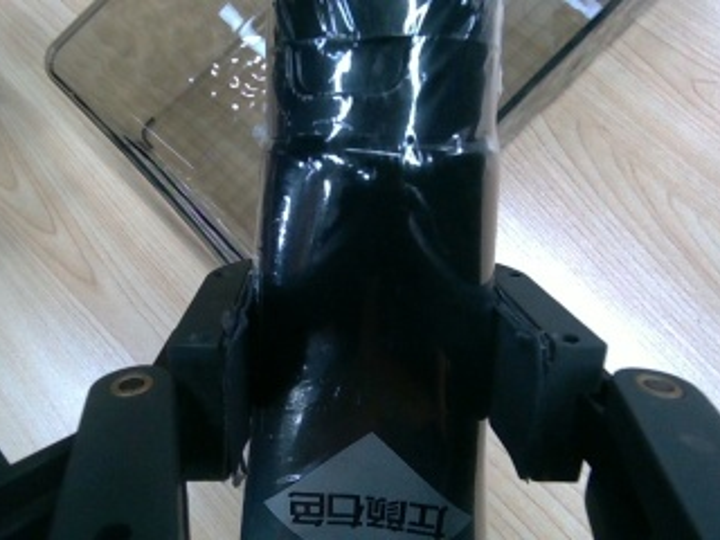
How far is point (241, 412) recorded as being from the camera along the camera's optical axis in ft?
0.262

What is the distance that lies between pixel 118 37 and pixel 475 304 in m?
0.211

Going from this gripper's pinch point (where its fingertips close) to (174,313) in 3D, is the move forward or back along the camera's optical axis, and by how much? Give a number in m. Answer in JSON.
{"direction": "forward", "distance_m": 0.137}

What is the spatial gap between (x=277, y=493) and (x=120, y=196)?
0.230 meters

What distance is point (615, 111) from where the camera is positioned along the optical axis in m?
0.247

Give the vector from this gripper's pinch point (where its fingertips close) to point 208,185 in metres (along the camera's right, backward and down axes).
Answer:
(-0.081, -0.144, -0.054)

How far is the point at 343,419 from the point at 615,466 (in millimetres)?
39

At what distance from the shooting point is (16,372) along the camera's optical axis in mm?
251

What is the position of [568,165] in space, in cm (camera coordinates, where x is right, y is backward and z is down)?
(10.0, -24.5, -5.1)

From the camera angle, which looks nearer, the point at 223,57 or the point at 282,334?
the point at 282,334

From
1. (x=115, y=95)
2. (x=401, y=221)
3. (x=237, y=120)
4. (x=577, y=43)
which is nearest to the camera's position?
(x=401, y=221)

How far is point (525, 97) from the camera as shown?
0.174 m

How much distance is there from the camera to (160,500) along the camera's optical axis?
4.8 centimetres

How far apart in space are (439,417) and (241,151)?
0.692ft

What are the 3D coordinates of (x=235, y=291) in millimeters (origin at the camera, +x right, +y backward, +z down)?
(-23, -87, 4)

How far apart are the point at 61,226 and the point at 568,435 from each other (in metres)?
0.276

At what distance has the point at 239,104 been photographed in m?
0.262

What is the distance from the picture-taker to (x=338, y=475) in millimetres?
81

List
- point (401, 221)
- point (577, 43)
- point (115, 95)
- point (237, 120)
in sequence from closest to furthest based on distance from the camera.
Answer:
point (401, 221) → point (577, 43) → point (115, 95) → point (237, 120)

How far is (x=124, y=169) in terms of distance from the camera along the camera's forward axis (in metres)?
0.263

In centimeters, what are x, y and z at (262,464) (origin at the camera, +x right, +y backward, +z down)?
(-1.7, -8.3, 3.3)

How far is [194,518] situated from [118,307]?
0.115m

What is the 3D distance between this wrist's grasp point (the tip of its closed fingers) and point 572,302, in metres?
0.159

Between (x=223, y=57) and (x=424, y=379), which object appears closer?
(x=424, y=379)

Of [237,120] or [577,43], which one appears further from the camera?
[237,120]

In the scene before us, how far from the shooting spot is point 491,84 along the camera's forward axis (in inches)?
3.22

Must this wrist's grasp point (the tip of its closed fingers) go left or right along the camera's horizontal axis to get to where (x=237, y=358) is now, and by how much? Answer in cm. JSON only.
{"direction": "left", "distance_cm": 1.9}
